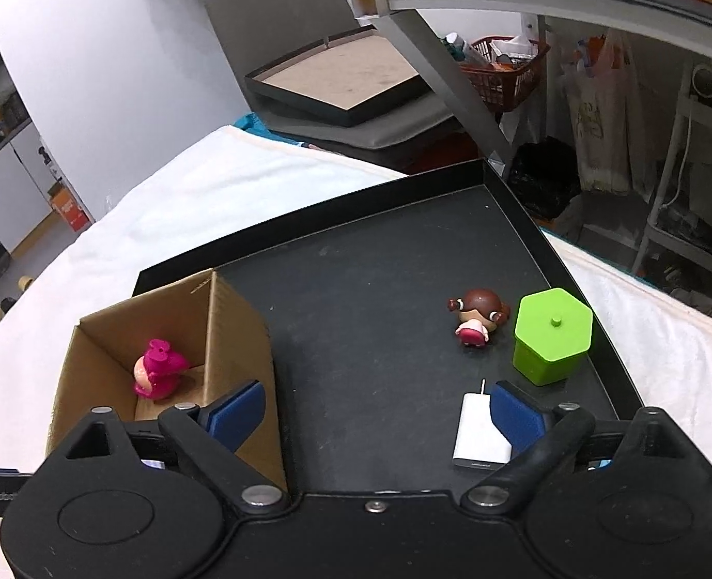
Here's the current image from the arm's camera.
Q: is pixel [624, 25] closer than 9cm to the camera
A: No
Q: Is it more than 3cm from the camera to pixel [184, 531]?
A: Yes
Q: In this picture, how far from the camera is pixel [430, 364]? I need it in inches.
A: Pixel [430, 364] sits about 10.9in away.
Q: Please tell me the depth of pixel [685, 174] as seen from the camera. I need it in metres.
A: That's 0.490m.
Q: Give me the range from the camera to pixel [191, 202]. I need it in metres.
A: About 0.545m from the camera.
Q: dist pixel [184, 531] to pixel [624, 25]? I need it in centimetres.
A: Estimated: 34.7cm.
